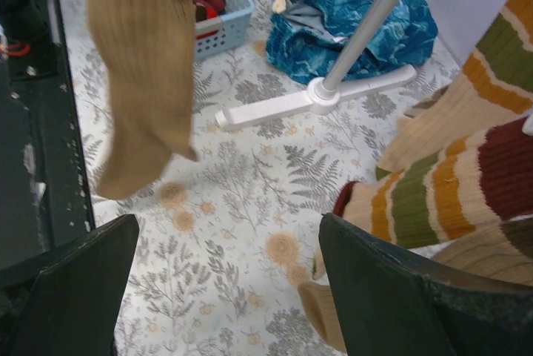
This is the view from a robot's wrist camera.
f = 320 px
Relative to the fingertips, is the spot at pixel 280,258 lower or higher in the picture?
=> lower
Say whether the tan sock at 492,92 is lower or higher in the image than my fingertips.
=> higher
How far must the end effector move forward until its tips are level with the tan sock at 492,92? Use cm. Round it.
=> 17 cm
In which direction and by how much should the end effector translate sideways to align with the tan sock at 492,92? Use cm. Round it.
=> 24 cm right
